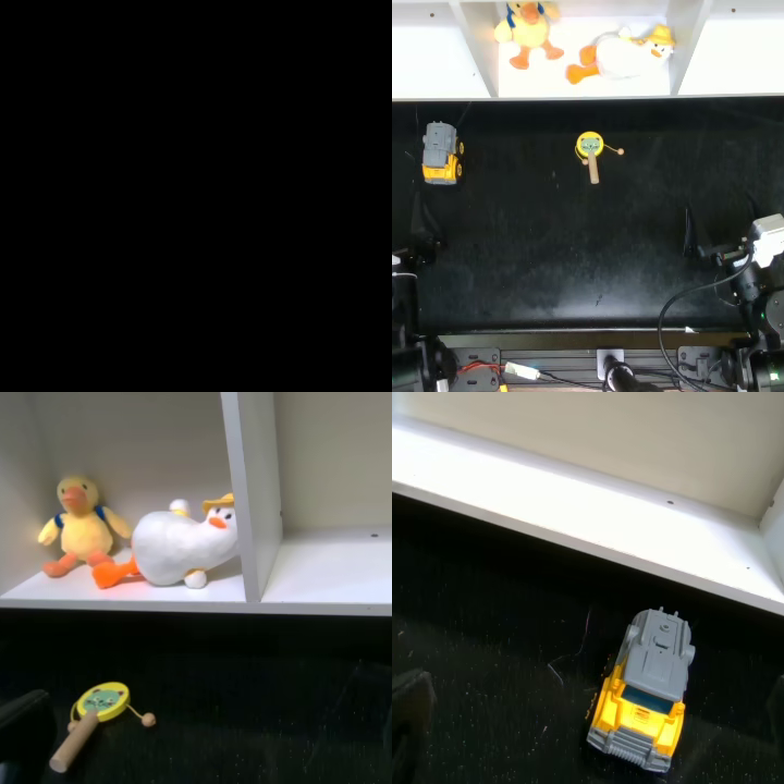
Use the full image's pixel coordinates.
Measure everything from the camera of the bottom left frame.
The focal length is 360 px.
* **Euclidean distance to the white plush duck at (181, 546) from fingertips:** 10.3 inches
* **the rattle drum at (99, 708) camera distance:** 13.3 inches
* **left-right and up-down from the gripper's centerline to the rattle drum at (99, 708):** 4.8 inches to the left and 7.2 inches down
